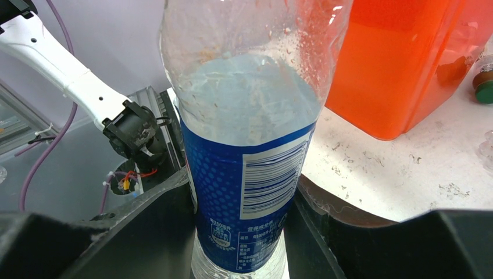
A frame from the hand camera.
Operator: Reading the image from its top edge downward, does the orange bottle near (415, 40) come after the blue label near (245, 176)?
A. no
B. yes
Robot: A. no
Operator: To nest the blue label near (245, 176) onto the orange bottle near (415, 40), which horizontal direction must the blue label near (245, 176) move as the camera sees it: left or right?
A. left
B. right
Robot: B. right
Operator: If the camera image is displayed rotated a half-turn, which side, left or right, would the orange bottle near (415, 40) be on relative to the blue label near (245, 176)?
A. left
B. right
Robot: A. left
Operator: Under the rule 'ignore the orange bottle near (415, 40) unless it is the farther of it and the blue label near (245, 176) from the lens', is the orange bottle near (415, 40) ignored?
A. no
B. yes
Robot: A. no
